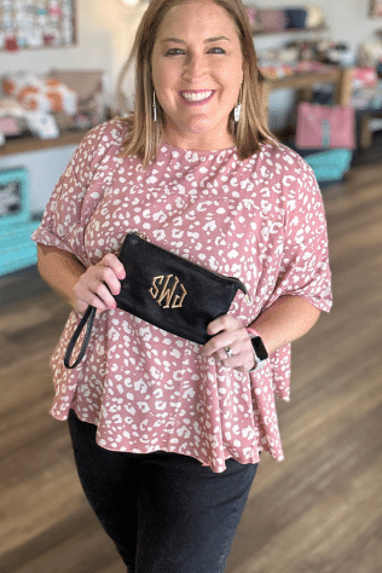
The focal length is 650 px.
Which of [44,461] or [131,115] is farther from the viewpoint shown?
[44,461]

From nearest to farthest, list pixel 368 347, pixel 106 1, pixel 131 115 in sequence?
pixel 131 115 < pixel 368 347 < pixel 106 1

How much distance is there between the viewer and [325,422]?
8.37 feet

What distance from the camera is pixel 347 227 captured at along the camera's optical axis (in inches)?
179

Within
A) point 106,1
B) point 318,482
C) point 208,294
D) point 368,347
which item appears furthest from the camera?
point 106,1

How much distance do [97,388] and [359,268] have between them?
9.58 feet

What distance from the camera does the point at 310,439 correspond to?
8.05 feet

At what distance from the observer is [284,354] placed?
51.3 inches

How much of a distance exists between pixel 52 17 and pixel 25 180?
43.2 inches

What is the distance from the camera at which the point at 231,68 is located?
1.18 meters

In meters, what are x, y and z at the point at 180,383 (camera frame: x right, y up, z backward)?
(-0.02, -0.18, -1.18)

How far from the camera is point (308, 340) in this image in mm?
3141

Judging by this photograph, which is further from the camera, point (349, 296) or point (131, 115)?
point (349, 296)

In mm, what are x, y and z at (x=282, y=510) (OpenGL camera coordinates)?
(293, -720, -2105)

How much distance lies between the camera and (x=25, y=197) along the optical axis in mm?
3851

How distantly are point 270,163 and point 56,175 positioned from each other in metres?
3.56

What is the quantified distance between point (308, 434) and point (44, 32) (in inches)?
118

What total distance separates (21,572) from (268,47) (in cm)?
495

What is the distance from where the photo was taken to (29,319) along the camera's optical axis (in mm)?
3218

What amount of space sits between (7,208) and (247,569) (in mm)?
2584

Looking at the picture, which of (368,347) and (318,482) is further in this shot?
(368,347)

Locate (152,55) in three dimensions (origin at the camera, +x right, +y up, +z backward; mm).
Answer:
(-72, 436, -1207)

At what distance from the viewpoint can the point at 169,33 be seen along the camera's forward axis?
1.16 metres
